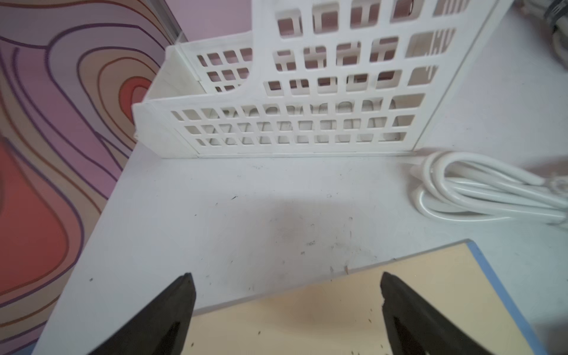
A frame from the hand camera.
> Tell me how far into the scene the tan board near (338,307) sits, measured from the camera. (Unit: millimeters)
158 millimetres
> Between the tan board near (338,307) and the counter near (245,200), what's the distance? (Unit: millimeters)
129 millimetres
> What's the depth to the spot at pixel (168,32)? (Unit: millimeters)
437 millimetres
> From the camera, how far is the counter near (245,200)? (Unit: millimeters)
220 millimetres
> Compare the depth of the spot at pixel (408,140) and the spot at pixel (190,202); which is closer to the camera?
The spot at pixel (408,140)
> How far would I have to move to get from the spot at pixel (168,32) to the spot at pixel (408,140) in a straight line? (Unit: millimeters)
523 millimetres
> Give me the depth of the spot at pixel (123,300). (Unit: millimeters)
200 millimetres
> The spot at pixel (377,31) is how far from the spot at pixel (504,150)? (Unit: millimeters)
178 millimetres
